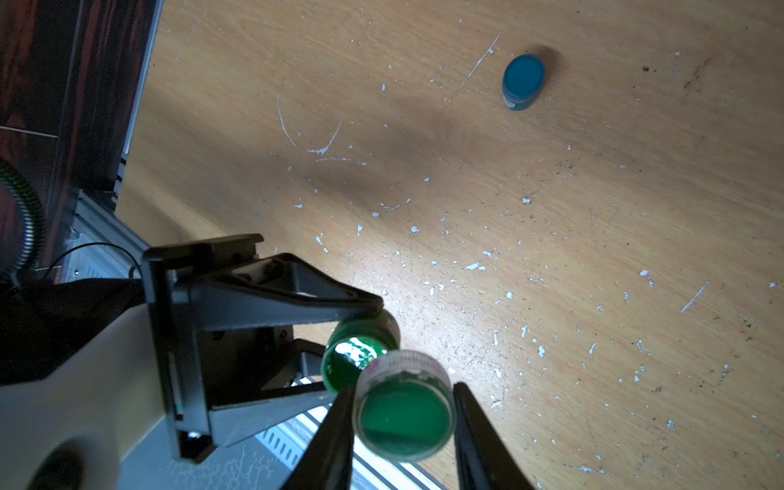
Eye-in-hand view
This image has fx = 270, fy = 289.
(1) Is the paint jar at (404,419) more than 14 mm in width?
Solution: yes
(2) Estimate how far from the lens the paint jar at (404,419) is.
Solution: ~78 mm
